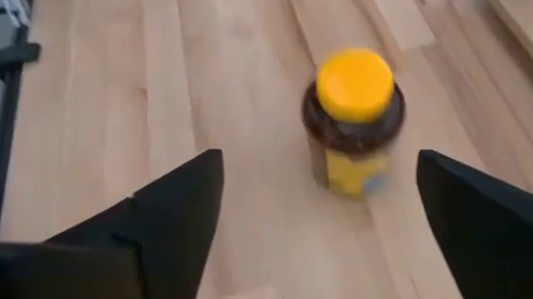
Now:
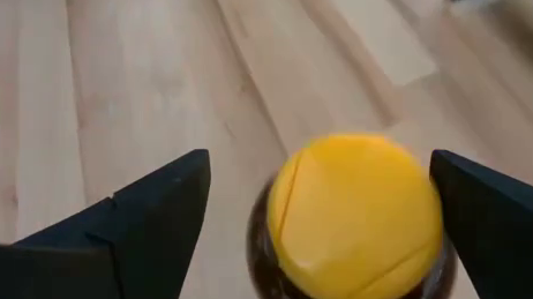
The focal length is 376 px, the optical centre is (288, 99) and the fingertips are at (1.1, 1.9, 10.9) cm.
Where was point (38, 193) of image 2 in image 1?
[159, 93]
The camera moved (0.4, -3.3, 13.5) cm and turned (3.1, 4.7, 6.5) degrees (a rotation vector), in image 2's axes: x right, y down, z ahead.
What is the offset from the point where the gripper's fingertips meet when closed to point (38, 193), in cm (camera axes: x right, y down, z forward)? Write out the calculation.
Same point in image 1: (159, 93)
Lens distortion: small
Corrected for the turn = (159, 93) rotated by (-3.1, -4.7, -6.5) degrees = (125, 130)
Disparity in x = 125 - 38 = 87 px
Pixels from centre = 125 - 288 = -163 px
Depth = (focal length * move right - pixels from centre * move ahead) / disparity = (376 * 0.4 - (-163) * 13.5) / 87 = (150.4 - (-2200.5)) / 87 = 2350.9 / 87 = 27.0 cm
Right of the camera ≈ -18.1 cm
Down from the camera ≈ 6.8 cm
From the fingertips = (right, down, depth) - fingertips = (-18.1, 6.8, 27.0) - (1.1, 1.9, 10.9) = (-19.2, 4.9, 16.1) cm
Between the fingers? no
